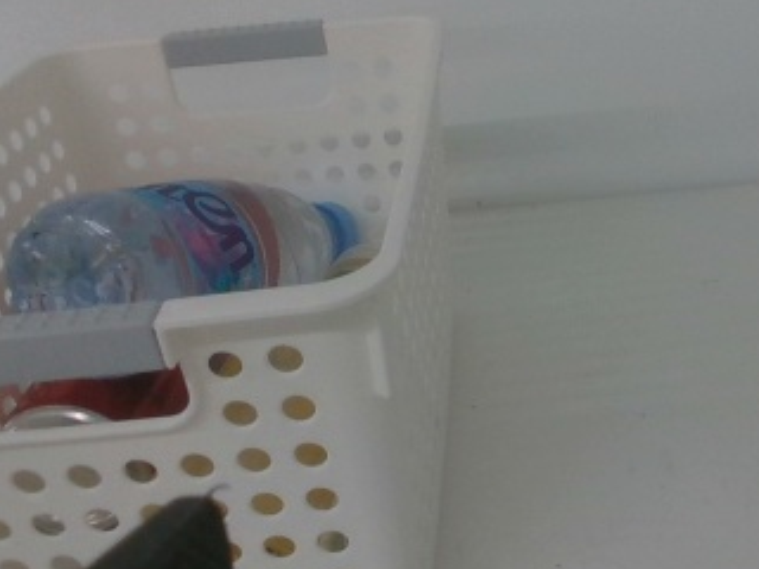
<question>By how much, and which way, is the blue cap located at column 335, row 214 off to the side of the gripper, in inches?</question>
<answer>left 3.6 inches</answer>
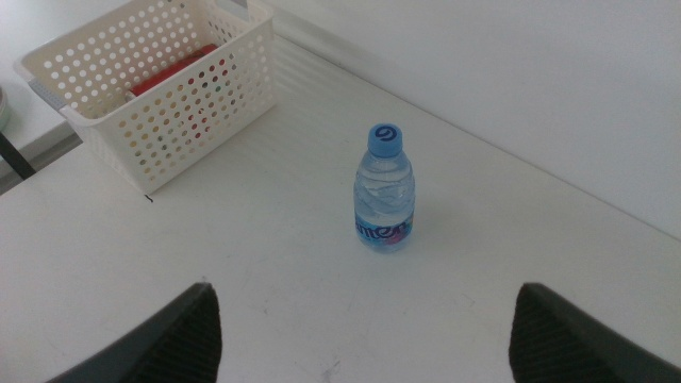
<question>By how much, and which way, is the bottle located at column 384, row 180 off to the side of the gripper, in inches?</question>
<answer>right 1.4 inches</answer>
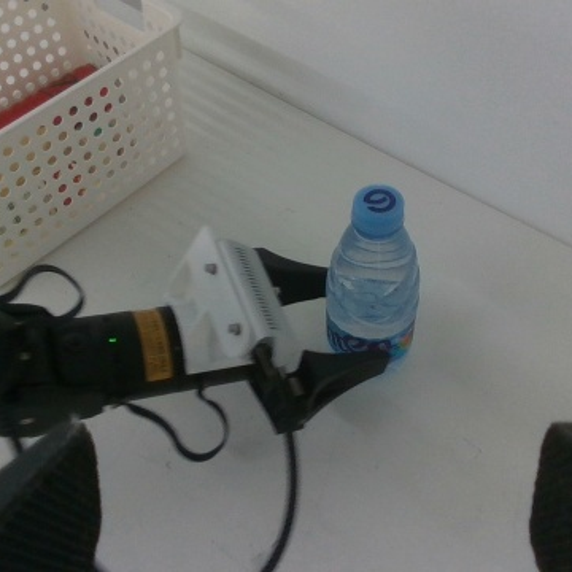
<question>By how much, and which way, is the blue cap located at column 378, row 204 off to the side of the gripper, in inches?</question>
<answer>right 2.1 inches</answer>
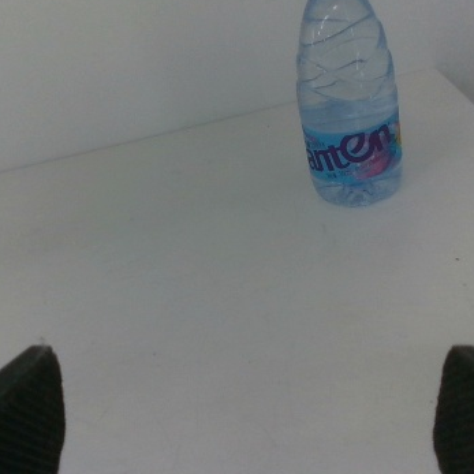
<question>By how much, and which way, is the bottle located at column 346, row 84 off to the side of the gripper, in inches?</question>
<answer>right 2.9 inches</answer>
